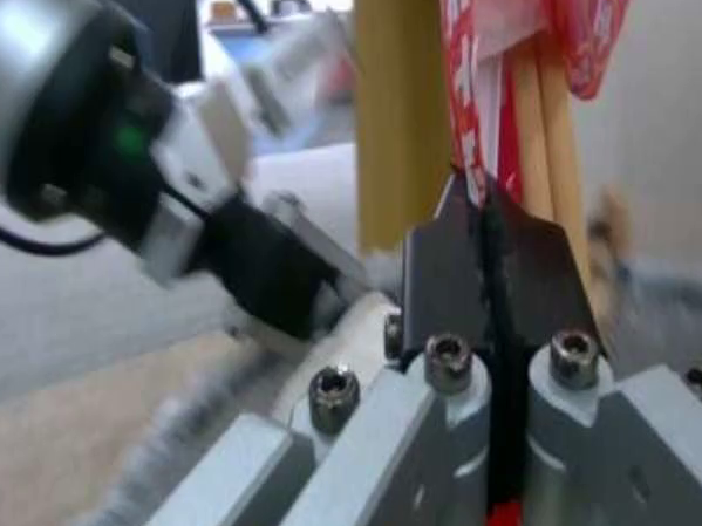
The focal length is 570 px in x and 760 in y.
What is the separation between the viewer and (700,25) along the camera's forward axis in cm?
89.1

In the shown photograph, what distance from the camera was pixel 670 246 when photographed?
1.00 metres

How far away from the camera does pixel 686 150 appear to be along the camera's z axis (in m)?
0.95

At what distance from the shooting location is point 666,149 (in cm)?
98.1

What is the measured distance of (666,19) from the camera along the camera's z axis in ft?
3.07

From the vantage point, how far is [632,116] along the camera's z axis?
1.03m
